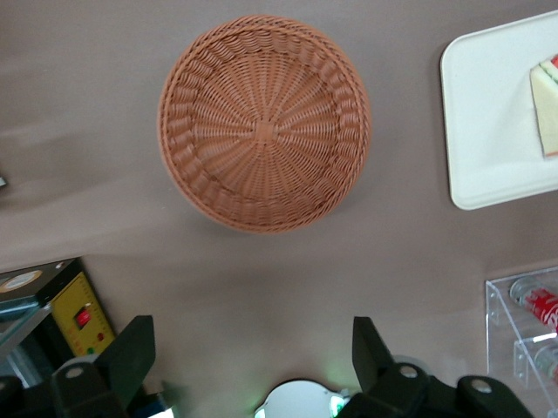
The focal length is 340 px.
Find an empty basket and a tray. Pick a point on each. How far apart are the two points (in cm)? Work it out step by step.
Empty basket: at (264, 121), depth ≈ 49.6 cm
Tray: at (488, 114), depth ≈ 51.0 cm
Difference across the image ≈ 34.0 cm
Depth difference = 51.0 - 49.6 = 1.4 cm
Total distance = √(difference across the image² + depth difference²) = √(34.0² + 1.4²) = 34.0 cm
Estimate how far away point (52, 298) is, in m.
0.490
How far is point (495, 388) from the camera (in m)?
0.093
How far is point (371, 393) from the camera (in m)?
0.092
